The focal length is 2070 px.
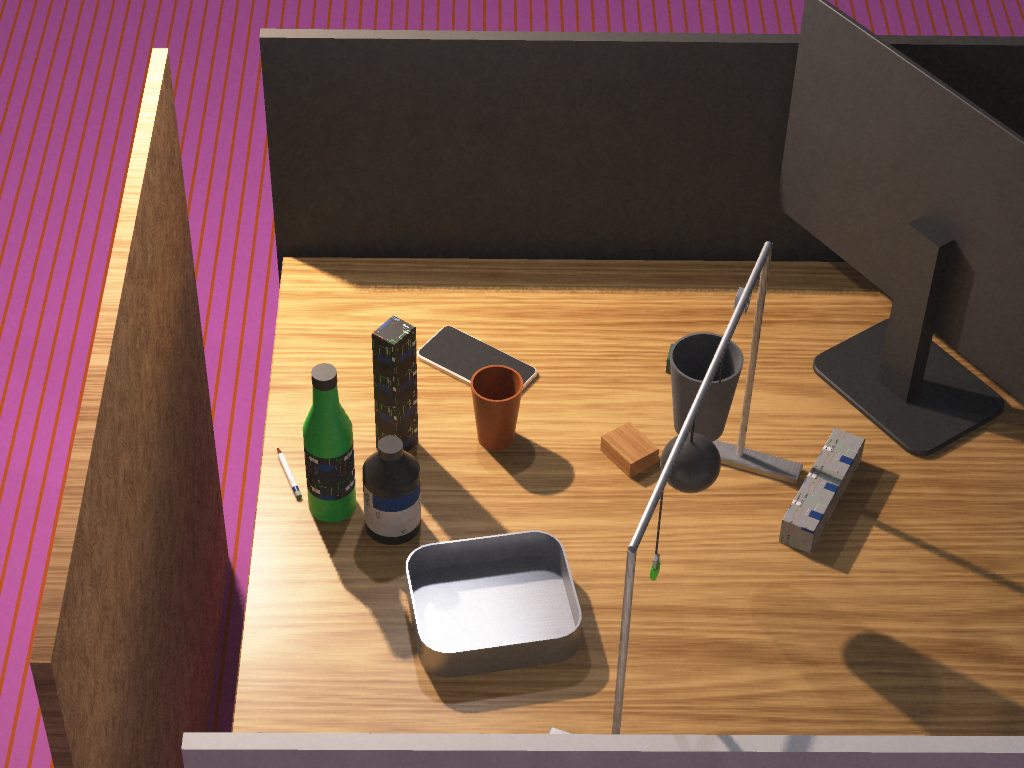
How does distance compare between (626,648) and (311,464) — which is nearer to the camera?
(626,648)

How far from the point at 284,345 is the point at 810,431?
0.713 m

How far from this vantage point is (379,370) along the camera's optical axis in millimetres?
2551

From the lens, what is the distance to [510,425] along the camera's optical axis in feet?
8.631

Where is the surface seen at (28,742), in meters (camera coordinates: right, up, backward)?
(-0.730, -0.541, -3.119)

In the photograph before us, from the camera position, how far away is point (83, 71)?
170.82 inches

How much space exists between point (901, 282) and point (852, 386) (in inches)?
7.19

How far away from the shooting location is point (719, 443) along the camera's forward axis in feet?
8.727

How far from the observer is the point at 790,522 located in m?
2.526

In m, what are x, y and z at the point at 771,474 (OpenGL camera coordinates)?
(0.330, -0.115, -2.629)

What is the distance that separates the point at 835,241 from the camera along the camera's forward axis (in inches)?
108.30

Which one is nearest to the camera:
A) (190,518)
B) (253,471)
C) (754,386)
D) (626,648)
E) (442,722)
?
(626,648)

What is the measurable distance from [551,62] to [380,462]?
23.81 inches

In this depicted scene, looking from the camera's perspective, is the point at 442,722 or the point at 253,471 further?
the point at 253,471

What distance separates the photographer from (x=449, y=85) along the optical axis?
8.974 feet

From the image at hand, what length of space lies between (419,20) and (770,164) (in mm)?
1819

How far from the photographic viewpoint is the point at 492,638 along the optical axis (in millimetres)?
2437
